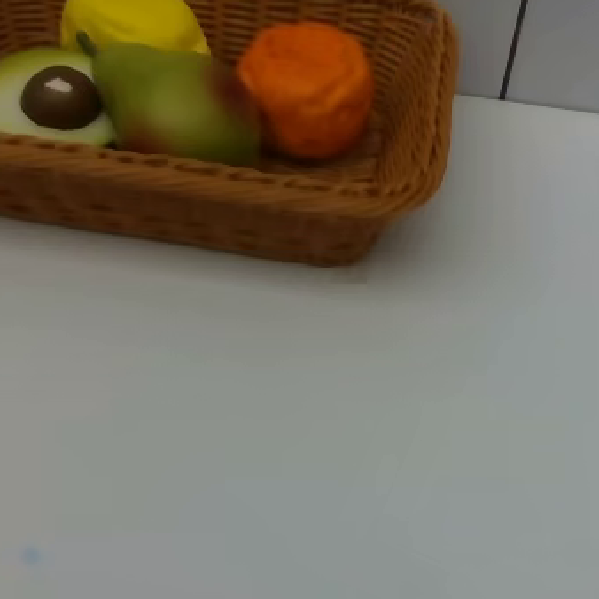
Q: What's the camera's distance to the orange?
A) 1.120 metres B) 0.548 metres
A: B
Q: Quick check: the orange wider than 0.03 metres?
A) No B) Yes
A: B
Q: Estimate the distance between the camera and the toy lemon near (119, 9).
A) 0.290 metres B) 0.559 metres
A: B
